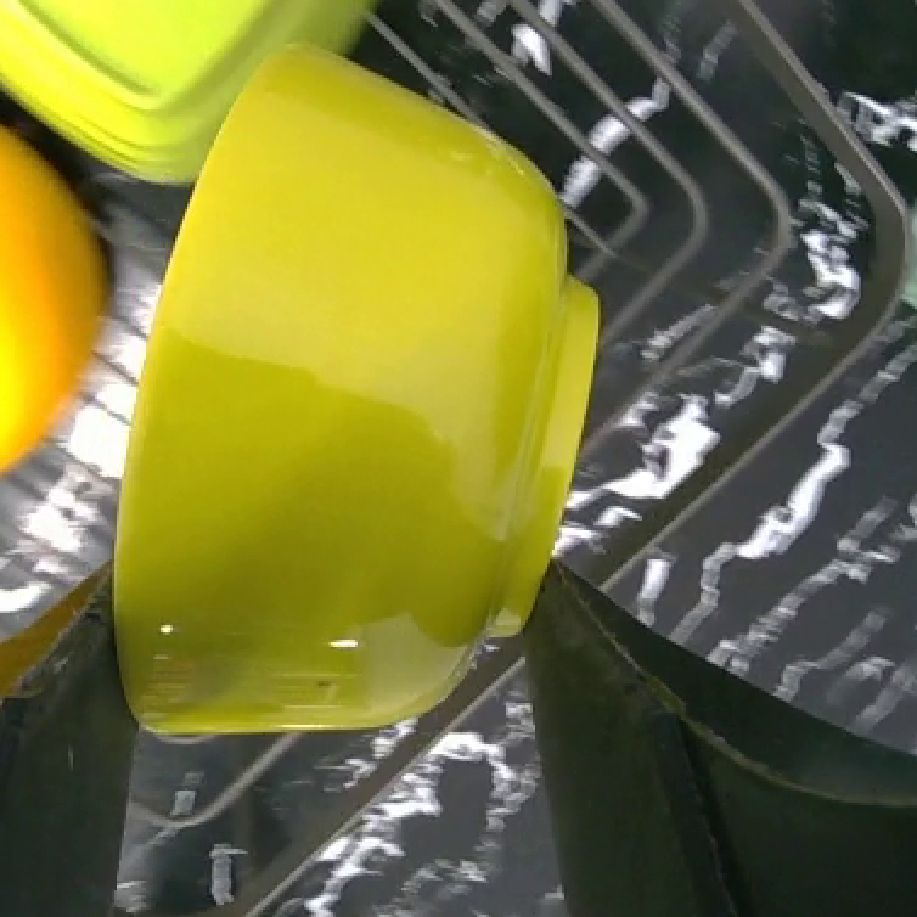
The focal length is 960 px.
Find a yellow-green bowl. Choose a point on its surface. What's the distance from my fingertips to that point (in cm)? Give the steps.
Where the fingertips would meet: at (338, 577), depth ≈ 14.9 cm
Yellow-green bowl: at (341, 395), depth ≈ 10.8 cm
Ahead = object depth − fingertip depth = 10.8 − 14.9 = -4.1 cm
Right of the fingertips ≈ 0.1 cm
Down from the fingertips ≈ -2.6 cm
Total distance = √(ahead² + right² + down²) = √((-4.1)² + 0.1² + (-2.6)²) = 4.9 cm
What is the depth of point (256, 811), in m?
0.376
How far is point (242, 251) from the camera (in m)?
0.107
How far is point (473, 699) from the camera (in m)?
0.365
